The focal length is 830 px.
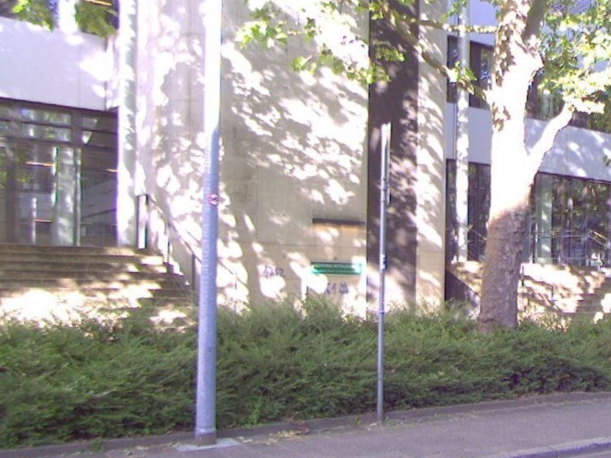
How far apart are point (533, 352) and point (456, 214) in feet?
35.1

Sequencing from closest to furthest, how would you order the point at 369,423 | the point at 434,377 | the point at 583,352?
the point at 369,423
the point at 434,377
the point at 583,352

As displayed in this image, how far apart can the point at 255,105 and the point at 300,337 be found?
27.5 feet

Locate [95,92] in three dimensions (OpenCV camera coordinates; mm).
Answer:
(-4708, -3002, 21282)

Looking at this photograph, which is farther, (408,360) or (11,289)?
(11,289)

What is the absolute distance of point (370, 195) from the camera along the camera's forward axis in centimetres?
1889

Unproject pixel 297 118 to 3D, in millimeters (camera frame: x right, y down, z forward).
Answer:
(-91, -2199, 18139)

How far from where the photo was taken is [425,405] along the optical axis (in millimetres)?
9674

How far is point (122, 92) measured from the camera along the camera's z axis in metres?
17.6

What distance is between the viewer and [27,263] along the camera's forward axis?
1583 centimetres

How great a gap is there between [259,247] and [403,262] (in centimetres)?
351

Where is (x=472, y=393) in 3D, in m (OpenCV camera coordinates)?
(2.04, 1.96, 10.08)

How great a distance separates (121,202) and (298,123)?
381 centimetres

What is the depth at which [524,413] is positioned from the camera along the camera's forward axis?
9.67 meters

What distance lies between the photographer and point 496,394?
33.7 ft

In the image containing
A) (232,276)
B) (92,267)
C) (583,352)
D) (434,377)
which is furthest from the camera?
(232,276)

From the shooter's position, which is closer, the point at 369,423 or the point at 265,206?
the point at 369,423

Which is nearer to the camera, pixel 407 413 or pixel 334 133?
pixel 407 413

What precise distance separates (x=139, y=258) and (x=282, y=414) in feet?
28.3

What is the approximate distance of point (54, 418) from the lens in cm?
799

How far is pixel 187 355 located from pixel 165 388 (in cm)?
42

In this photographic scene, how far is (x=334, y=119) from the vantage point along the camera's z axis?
18.5 meters

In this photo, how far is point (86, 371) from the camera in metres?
8.69
